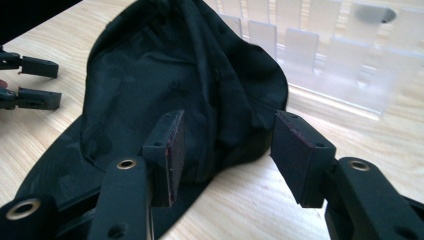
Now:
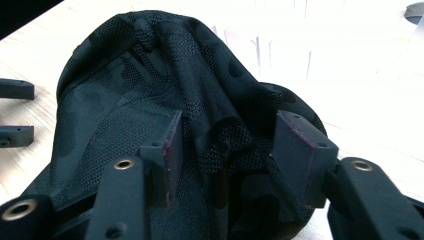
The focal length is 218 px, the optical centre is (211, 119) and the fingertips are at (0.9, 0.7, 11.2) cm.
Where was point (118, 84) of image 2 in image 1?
[137, 52]
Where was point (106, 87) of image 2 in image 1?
[127, 55]
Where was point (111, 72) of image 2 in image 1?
[132, 43]
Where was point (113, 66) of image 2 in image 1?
[134, 39]
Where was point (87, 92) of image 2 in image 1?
[112, 59]
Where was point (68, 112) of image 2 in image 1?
[97, 75]
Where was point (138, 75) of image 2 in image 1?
[153, 44]
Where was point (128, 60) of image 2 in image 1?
[146, 33]
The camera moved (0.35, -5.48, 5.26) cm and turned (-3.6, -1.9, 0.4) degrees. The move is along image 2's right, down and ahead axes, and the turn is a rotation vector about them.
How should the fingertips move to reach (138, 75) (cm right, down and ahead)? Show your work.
Match in image 1: (153, 44)
Lens distortion: small
With the camera's turn undone = (153, 44) rotated by (3.6, 1.9, -0.4) degrees = (159, 29)
Parallax in y = 29 - 75 = -46 px
Pixels from centre = 29 - 119 = -90 px
Depth = (focal length * move down - pixels from centre * move ahead) / parallax = (218 * (-5.48) - (-90) * 5.26) / (-46) = (-1194.64 - (-473.4)) / (-46) = -721.24 / (-46) = 15.7 cm
Right of the camera = (x - centre x) * depth / focal length = (138 - 211) * 15.7 / 218 = -5.3 cm
Down from the camera = (y - centre y) * depth / focal length = (75 - 119) * 15.7 / 218 = -3.2 cm
Offset = (right, down, depth) - fingertips = (-5.3, -3.2, 15.7) - (0.9, 0.7, 11.2) = (-6.2, -3.9, 4.5) cm
If I closed now, would that point be between the fingertips? no
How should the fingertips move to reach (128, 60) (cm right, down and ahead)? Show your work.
Match in image 1: (146, 33)
Lens distortion: small
With the camera's turn undone = (146, 33) rotated by (3.6, 1.9, -0.4) degrees = (151, 18)
Parallax in y = 18 - 60 = -42 px
Pixels from centre = 18 - 119 = -101 px
Depth = (focal length * move down - pixels from centre * move ahead) / parallax = (218 * (-5.48) - (-101) * 5.26) / (-42) = (-1194.64 - (-531.26)) / (-42) = -663.38 / (-42) = 15.8 cm
Right of the camera = (x - centre x) * depth / focal length = (128 - 211) * 15.8 / 218 = -6.0 cm
Down from the camera = (y - centre y) * depth / focal length = (60 - 119) * 15.8 / 218 = -4.3 cm
Offset = (right, down, depth) - fingertips = (-6.0, -4.3, 15.8) - (0.9, 0.7, 11.2) = (-6.9, -5.0, 4.6) cm
If I closed now, would that point be between the fingertips? no
